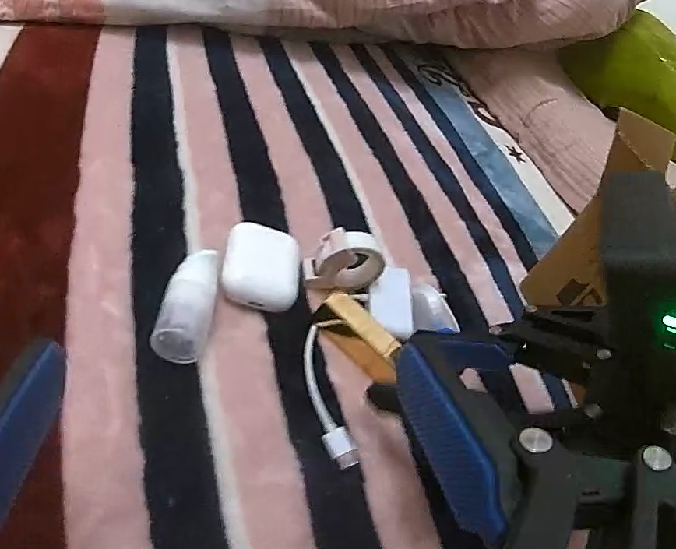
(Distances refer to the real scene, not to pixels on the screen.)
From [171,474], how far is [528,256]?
1.218 ft

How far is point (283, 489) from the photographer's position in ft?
0.651

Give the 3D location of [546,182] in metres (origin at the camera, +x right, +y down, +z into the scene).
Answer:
(0.275, -0.108, 0.571)

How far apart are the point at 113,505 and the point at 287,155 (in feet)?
0.906

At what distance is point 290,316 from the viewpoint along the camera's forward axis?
0.263m

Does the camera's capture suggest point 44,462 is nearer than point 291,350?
Yes

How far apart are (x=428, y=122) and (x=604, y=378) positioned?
1.319 feet

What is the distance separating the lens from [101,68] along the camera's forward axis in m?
0.320

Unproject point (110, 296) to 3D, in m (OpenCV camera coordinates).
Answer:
(-0.108, 0.012, 0.210)

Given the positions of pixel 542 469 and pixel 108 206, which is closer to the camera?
pixel 542 469

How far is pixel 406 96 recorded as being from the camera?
546 millimetres

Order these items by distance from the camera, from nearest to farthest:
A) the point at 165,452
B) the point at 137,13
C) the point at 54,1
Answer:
the point at 165,452
the point at 54,1
the point at 137,13

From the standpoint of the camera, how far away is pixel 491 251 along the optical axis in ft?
1.334

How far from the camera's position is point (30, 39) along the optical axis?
0.300 metres

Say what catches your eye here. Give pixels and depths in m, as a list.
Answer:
- small white cylindrical bottle [186, 317]: 0.210 m

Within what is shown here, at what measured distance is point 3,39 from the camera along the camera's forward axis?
0.283 metres

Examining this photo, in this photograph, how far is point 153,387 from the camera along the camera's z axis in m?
0.196

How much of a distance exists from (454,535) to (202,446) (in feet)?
0.460
